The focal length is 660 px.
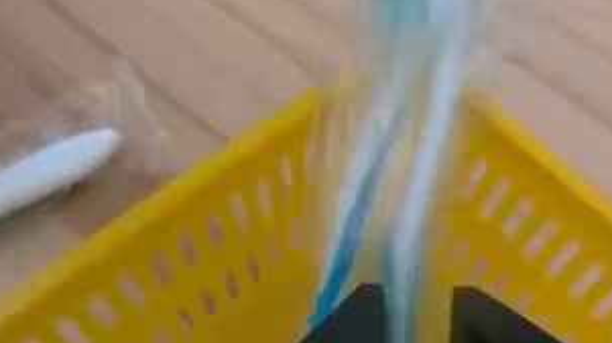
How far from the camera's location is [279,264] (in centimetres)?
15.9

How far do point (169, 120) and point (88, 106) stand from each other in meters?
0.025

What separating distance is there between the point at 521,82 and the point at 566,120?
0.067ft

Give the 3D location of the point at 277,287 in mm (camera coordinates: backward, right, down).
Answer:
(-160, -7, 28)

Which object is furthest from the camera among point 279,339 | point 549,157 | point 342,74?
point 342,74

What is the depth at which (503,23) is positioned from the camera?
0.239 metres

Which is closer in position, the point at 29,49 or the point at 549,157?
the point at 549,157

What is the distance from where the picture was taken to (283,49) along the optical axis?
227mm

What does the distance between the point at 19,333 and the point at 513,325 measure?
0.086m

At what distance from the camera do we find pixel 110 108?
211mm

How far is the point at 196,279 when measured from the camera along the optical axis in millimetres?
143

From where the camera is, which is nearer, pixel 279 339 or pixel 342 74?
pixel 279 339

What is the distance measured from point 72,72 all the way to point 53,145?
1.10 inches

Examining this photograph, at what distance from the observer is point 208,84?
218 millimetres

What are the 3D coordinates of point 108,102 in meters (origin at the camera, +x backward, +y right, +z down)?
(-0.213, -0.061, -0.021)

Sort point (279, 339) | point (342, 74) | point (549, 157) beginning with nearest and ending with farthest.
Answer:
1. point (549, 157)
2. point (279, 339)
3. point (342, 74)

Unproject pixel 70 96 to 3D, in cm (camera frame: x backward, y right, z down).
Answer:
(-21.3, -7.2, -2.3)

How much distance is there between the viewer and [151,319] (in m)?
0.139

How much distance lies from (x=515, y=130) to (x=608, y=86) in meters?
0.106

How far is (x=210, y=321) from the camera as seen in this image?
0.151 m

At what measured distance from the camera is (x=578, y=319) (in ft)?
0.470
